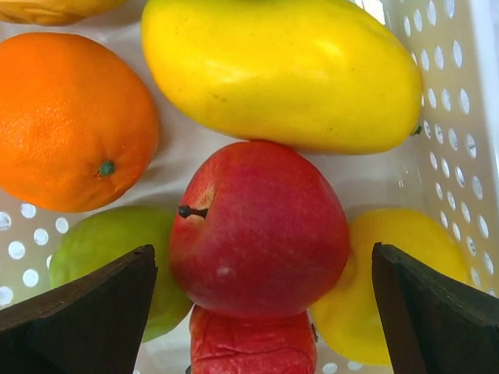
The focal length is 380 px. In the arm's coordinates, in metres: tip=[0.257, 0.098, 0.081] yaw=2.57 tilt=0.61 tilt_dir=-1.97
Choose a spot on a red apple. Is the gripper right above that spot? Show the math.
Red apple: at (261, 233)
Spot straight below the gripper: (265, 255)
Error right in the image ≈ 0.000 m
Error up in the image ≈ 0.012 m
Image right, in the arm's axes = (cos(yaw), sin(yaw)) = (cos(2.57), sin(2.57)) = (-0.841, 0.541)
Image up, in the arm's axes = (-sin(yaw), cos(yaw)) = (-0.541, -0.841)
Move = error right · image right + error up · image up = 0.000 · (-0.841, 0.541) + 0.012 · (-0.541, -0.841) = (-0.006, -0.010) m
Goal = tip + move = (0.257, 0.098) + (-0.006, -0.010) = (0.251, 0.088) m
Length of the move = √((-0.006)² + (-0.010)²) = 0.012 m
Lined up (within 0.02 m)? 0.012 < 0.02, so yes
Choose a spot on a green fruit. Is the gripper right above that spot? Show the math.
Green fruit: at (108, 233)
Spot straight below the gripper: (265, 255)
Error right in the image ≈ -0.077 m
Error up in the image ≈ 0.001 m
Image right, in the arm's axes = (cos(yaw), sin(yaw)) = (cos(2.57), sin(2.57)) = (-0.841, 0.541)
Image up, in the arm's axes = (-sin(yaw), cos(yaw)) = (-0.541, -0.841)
Move = error right · image right + error up · image up = -0.077 · (-0.841, 0.541) + 0.001 · (-0.541, -0.841) = (0.064, -0.042) m
Goal = tip + move = (0.257, 0.098) + (0.064, -0.042) = (0.321, 0.056) m
Length of the move = √(0.064² + (-0.042)²) = 0.077 m
Lined up (within 0.02 m)? 0.077 ≥ 0.02, so no
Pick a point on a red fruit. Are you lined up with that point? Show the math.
Red fruit: at (250, 363)
Spot straight below the gripper: (265, 255)
Error right in the image ≈ -0.011 m
Error up in the image ≈ -0.061 m
Image right, in the arm's axes = (cos(yaw), sin(yaw)) = (cos(2.57), sin(2.57)) = (-0.841, 0.541)
Image up, in the arm's axes = (-sin(yaw), cos(yaw)) = (-0.541, -0.841)
Move = error right · image right + error up · image up = -0.011 · (-0.841, 0.541) + (-0.061) · (-0.541, -0.841) = (0.042, 0.045) m
Goal = tip + move = (0.257, 0.098) + (0.042, 0.045) = (0.299, 0.143) m
Length of the move = √(0.042² + 0.045²) = 0.062 m
Lined up (within 0.02 m)? 0.062 ≥ 0.02, so no
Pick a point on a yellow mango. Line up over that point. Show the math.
Yellow mango: at (300, 70)
Spot straight below the gripper: (265, 255)
Error right in the image ≈ 0.013 m
Error up in the image ≈ 0.068 m
Image right, in the arm's axes = (cos(yaw), sin(yaw)) = (cos(2.57), sin(2.57)) = (-0.841, 0.541)
Image up, in the arm's axes = (-sin(yaw), cos(yaw)) = (-0.541, -0.841)
Move = error right · image right + error up · image up = 0.013 · (-0.841, 0.541) + 0.068 · (-0.541, -0.841) = (-0.048, -0.050) m
Goal = tip + move = (0.257, 0.098) + (-0.048, -0.050) = (0.209, 0.048) m
Length of the move = √((-0.048)² + (-0.050)²) = 0.069 m
Lined up before the move (within 0.02 m)? 0.069 ≥ 0.02, so no
